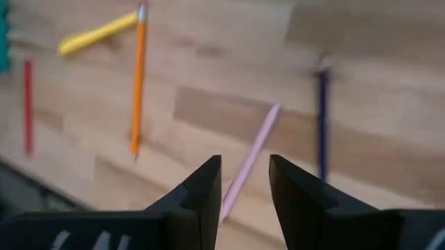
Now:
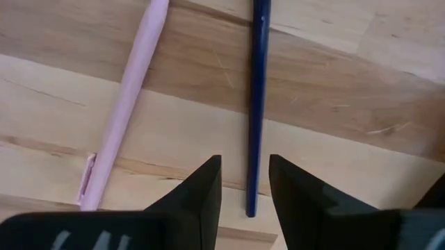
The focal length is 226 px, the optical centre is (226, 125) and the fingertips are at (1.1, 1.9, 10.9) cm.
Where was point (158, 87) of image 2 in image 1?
[269, 149]
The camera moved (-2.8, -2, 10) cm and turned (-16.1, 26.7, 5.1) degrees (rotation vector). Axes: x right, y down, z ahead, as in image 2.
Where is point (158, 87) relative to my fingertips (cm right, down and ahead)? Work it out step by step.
In image 1: (269, 149)
Lens distortion: small
With the camera's turn undone = (269, 149) rotated by (16.1, -26.7, -5.1) degrees = (160, 85)
Shift in x = 160 − 158 = 2 px, too small to triangulate
Depth by eye ≈ 11.5 cm
Right of the camera = (x − centre x) × depth ÷ focal length = (158 − 226) × 11.5 ÷ 226 = -3.5 cm
Down from the camera = (y − centre y) × depth ÷ focal length = (87 − 125) × 11.5 ÷ 226 = -1.9 cm
From the fingertips = (right, down, depth) − fingertips = (-3.5, -1.9, 11.5) − (1.1, 1.9, 10.9) = (-4.6, -3.8, 0.6) cm
Between the fingers? no
